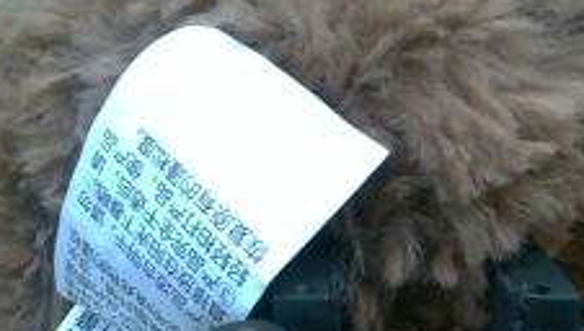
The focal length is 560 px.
Is the surface at 236,249 less than 6 inches out from the lens? True or false?
True
What's the depth to the surface at 582,1?
The scene depth at the surface at 582,1 is 3.3 inches.
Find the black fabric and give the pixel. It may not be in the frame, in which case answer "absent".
absent
